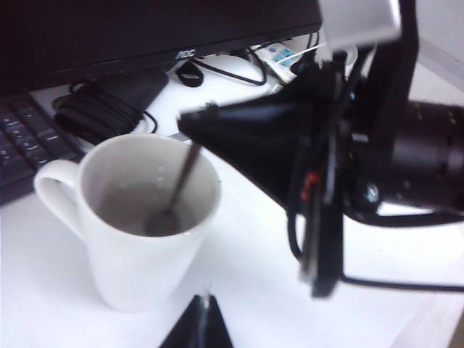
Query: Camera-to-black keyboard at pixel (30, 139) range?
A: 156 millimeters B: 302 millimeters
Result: B
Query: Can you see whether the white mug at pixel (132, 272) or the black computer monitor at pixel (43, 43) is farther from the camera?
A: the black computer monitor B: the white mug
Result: A
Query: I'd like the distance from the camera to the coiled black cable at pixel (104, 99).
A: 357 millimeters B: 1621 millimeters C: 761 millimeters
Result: A
